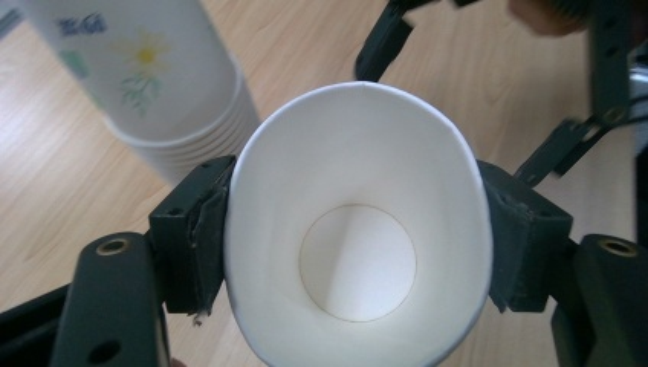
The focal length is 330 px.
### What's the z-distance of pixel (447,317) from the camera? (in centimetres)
8.2 cm.

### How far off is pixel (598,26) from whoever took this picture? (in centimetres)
14.6 cm.

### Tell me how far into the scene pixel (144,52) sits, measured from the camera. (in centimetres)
12.1 cm.

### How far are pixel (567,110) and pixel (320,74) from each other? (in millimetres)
207 mm.

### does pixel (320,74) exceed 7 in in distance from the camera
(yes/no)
Yes.

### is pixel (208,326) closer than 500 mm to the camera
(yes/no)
Yes.

